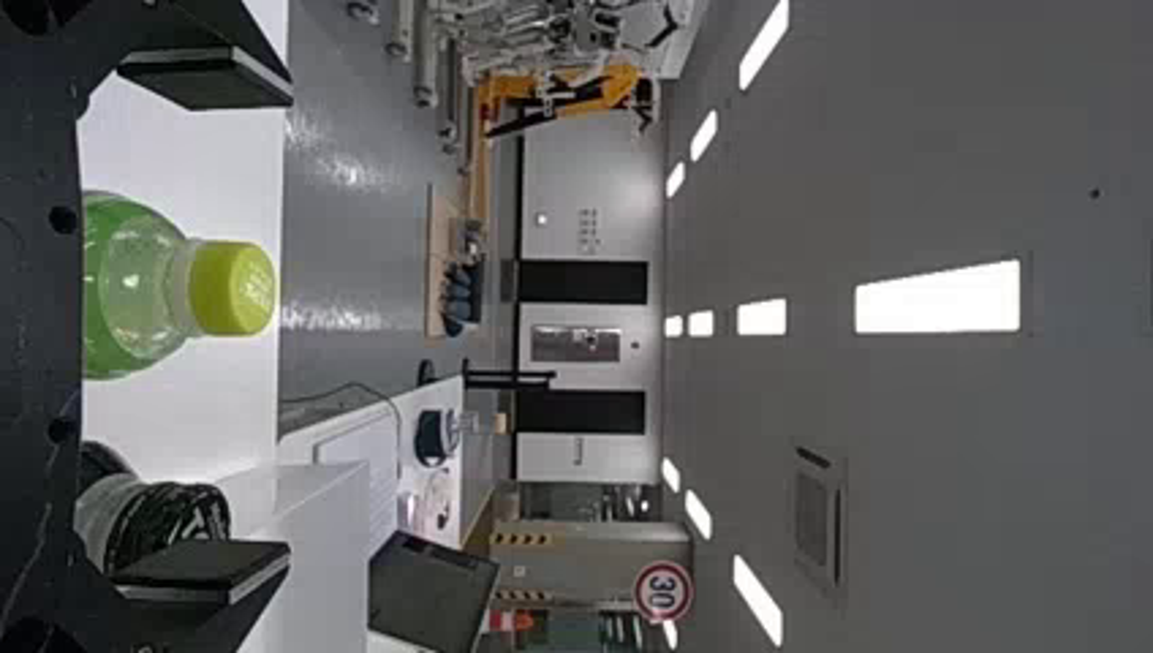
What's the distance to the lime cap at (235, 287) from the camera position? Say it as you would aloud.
seventeen centimetres
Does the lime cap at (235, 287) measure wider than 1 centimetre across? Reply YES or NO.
YES
